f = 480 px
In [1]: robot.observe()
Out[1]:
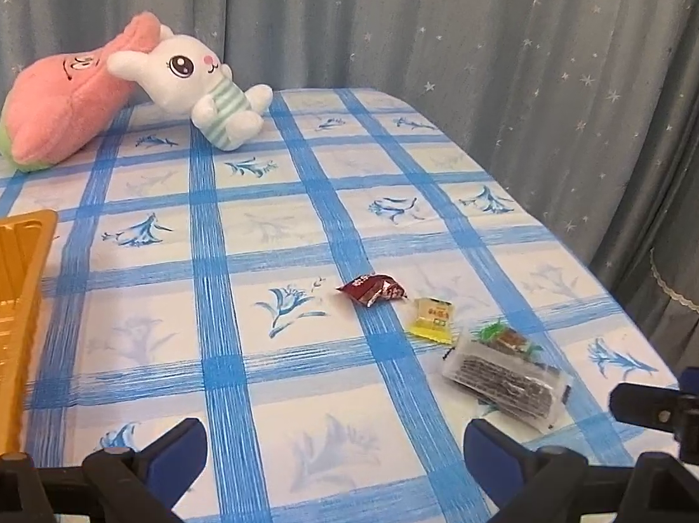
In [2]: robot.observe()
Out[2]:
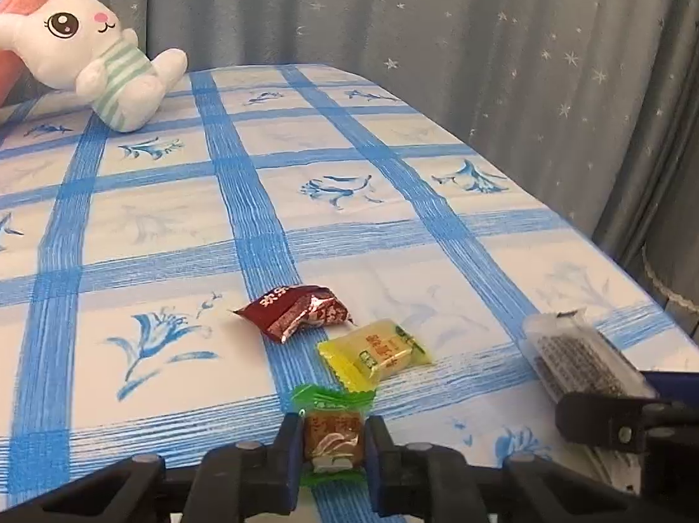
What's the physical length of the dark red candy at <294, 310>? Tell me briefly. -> Probably 4.0 cm.
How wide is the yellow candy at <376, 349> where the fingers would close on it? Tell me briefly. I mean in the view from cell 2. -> My estimate is 2.5 cm.
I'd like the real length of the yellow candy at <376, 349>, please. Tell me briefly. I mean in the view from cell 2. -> My estimate is 3.9 cm.
